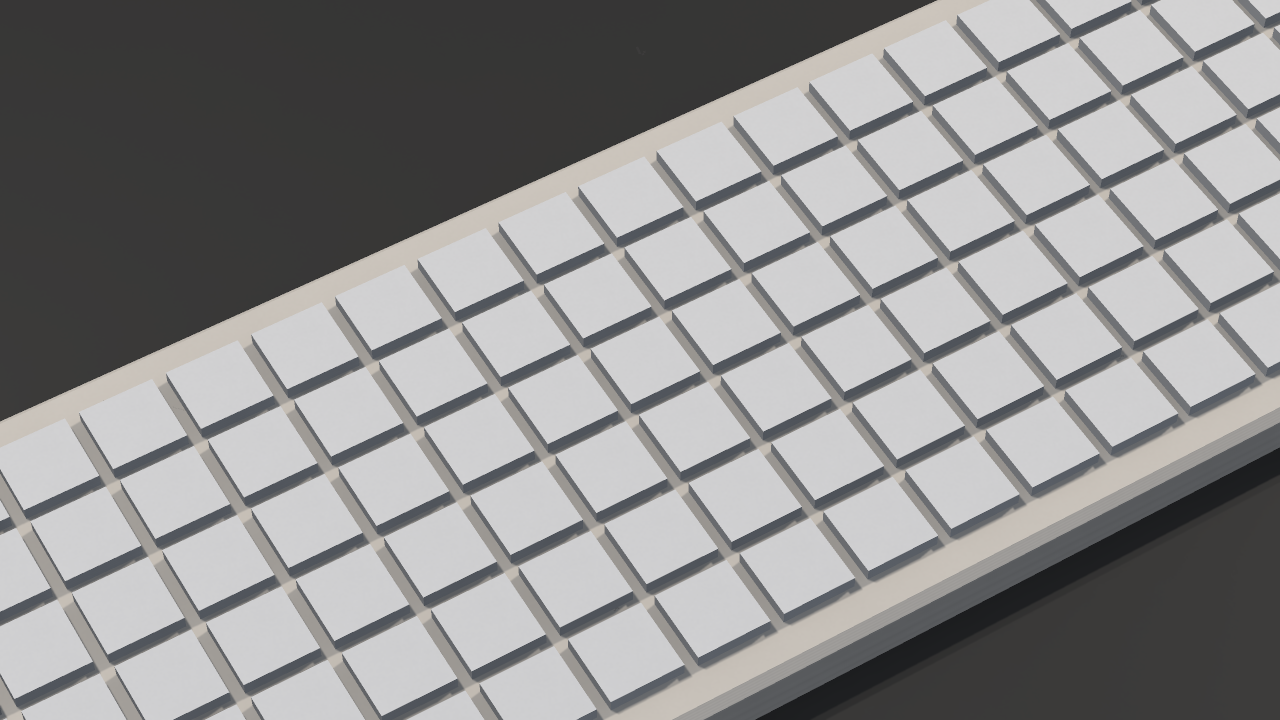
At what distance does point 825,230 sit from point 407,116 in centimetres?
10.1

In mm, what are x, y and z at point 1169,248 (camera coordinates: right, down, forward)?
(109, -23, 675)

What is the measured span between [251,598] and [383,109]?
0.452 ft

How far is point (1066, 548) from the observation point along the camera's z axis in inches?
25.38

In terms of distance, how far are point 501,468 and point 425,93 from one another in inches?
4.52

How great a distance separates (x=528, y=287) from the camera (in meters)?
0.673

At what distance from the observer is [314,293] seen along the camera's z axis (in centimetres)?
67.2

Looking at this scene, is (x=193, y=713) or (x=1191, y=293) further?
(x=1191, y=293)

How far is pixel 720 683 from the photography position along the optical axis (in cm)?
61.7

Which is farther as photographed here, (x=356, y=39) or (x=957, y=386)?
(x=356, y=39)

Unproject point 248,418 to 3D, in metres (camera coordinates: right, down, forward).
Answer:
(-0.078, 0.012, 0.653)

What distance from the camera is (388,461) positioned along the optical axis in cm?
64.3

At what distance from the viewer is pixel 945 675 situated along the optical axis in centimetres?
63.4

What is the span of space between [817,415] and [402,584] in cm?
9.0

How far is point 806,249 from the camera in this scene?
675 millimetres

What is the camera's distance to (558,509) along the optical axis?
637 mm

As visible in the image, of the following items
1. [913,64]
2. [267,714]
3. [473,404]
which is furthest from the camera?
[913,64]
